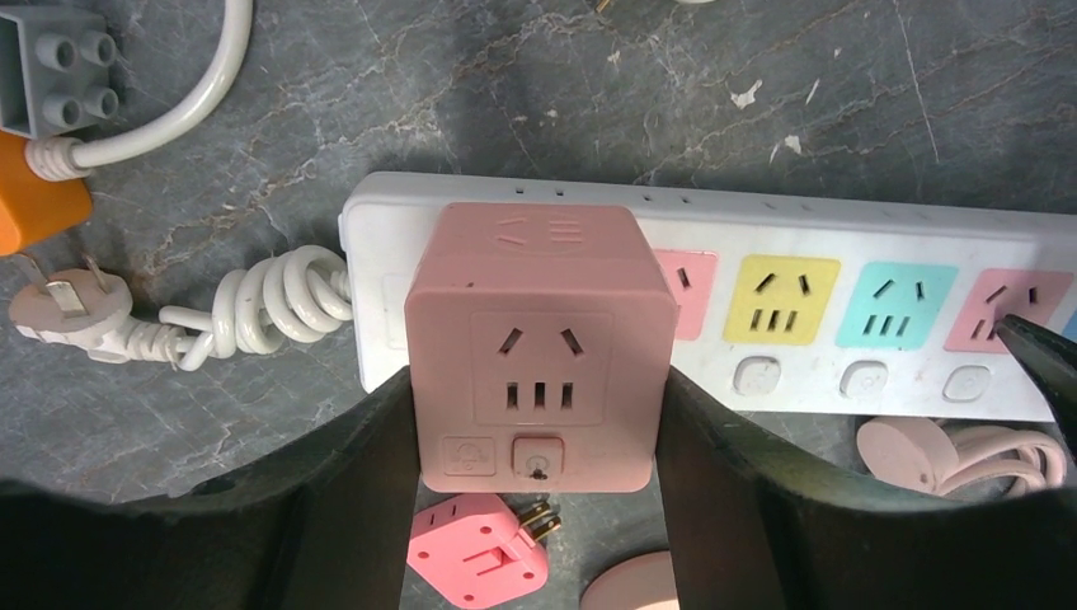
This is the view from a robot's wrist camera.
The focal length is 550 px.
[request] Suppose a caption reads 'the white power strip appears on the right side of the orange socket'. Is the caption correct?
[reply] yes
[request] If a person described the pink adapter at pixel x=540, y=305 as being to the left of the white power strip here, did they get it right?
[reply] yes
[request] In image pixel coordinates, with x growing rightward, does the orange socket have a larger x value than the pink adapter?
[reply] no
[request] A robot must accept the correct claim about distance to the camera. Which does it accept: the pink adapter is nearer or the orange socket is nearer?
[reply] the pink adapter is nearer
